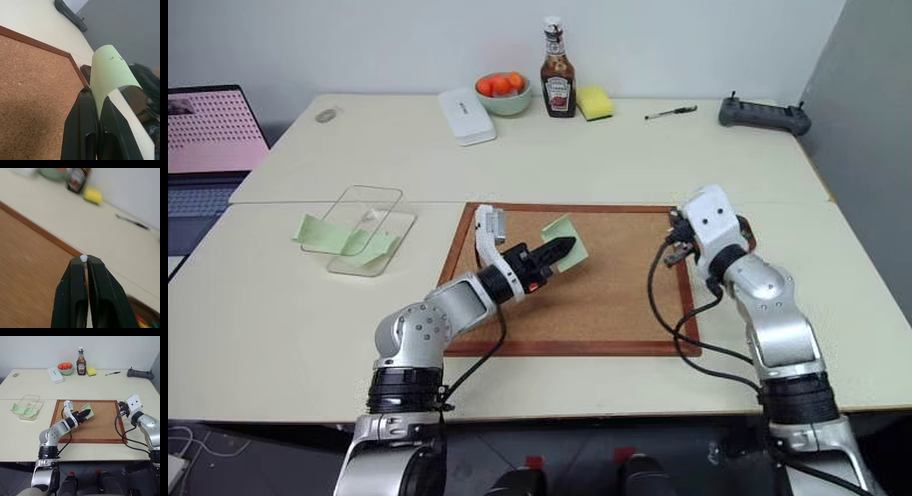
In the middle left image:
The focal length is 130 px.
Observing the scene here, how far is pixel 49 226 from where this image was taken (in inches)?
12.07

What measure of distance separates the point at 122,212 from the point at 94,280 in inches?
22.67

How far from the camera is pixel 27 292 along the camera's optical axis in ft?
0.53

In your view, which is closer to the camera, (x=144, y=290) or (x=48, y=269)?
(x=48, y=269)

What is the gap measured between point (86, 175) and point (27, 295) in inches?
18.76

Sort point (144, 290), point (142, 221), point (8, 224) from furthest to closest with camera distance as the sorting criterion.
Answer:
point (142, 221)
point (144, 290)
point (8, 224)

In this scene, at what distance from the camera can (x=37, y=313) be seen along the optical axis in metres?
0.15

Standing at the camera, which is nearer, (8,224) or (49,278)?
(49,278)

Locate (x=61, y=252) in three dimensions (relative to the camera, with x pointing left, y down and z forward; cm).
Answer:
(3.5, 0.8, 24.3)

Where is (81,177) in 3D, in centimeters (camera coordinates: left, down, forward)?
(-0.6, -26.5, 49.3)

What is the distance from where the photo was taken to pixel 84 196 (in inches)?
20.72

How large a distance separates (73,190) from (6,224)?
1.178 feet

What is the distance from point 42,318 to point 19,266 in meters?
0.08

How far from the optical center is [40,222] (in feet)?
1.00

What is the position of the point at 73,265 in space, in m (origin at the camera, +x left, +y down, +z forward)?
(0.004, 0.011, 0.078)

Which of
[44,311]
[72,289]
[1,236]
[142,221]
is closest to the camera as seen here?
[72,289]

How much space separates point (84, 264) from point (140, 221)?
57.6cm

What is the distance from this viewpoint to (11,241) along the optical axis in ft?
0.70

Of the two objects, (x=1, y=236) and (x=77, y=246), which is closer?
(x=1, y=236)

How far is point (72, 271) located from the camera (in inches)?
2.87

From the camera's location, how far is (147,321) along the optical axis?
20.4cm

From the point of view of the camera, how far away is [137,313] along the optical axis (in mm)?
207

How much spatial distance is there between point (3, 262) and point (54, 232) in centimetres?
14.0
